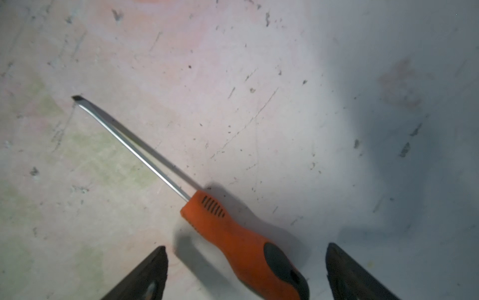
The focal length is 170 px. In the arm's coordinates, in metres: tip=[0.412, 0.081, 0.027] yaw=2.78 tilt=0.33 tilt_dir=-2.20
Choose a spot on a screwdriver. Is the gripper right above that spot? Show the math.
Screwdriver: at (262, 267)
Spot straight below the gripper: (241, 251)
Error right in the picture: about 0.011 m
Error up in the picture: about -0.002 m
Picture right, in the arm's axes = (cos(yaw), sin(yaw)) = (cos(2.78), sin(2.78)) = (-0.935, 0.354)
Picture up, in the arm's axes = (-sin(yaw), cos(yaw)) = (-0.354, -0.935)
Move = error right * picture right + error up * picture up = 0.011 * (-0.935, 0.354) + (-0.002) * (-0.354, -0.935) = (-0.010, 0.006) m
Goal = tip + move = (0.412, 0.081) + (-0.010, 0.006) = (0.402, 0.087) m
Distance to move = sqrt((-0.010)^2 + 0.006^2) = 0.012 m
Lined up (within 0.02 m)? 0.012 < 0.02, so yes
